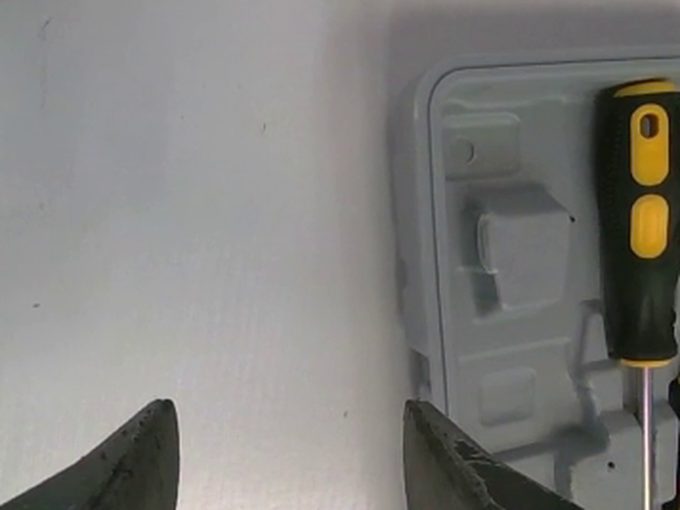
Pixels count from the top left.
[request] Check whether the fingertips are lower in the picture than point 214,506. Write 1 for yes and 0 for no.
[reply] 0.
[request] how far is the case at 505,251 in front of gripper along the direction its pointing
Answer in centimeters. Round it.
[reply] Estimated 7 cm.
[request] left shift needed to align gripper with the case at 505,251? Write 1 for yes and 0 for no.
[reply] 0
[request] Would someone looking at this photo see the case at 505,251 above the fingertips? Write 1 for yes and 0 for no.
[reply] 1.
